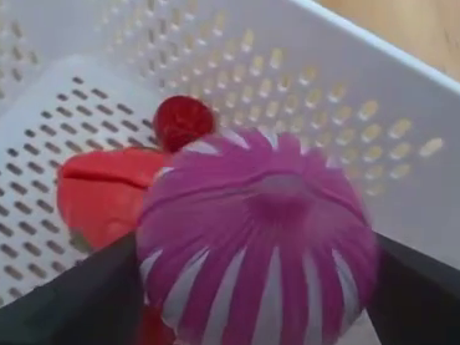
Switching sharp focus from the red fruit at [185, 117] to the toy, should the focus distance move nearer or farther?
nearer
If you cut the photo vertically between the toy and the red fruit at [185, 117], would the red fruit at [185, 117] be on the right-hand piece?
no
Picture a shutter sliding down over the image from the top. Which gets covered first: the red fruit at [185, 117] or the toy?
the red fruit
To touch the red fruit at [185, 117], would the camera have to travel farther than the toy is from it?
yes
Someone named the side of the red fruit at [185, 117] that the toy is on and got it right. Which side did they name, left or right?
right
